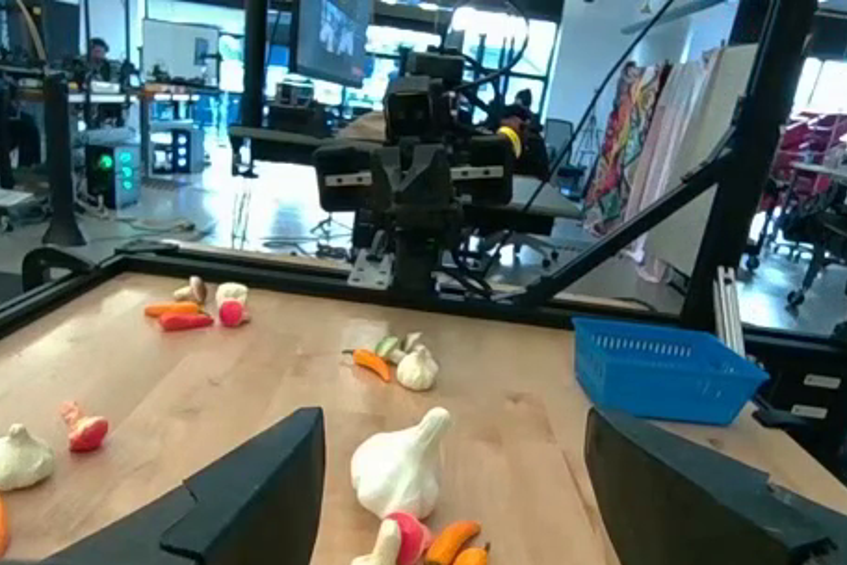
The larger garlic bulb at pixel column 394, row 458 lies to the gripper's left.
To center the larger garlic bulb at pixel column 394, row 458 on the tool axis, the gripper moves 0.015 meters to the left and 0.131 meters down.
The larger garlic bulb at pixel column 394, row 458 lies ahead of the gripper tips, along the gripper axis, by 0.215 meters.
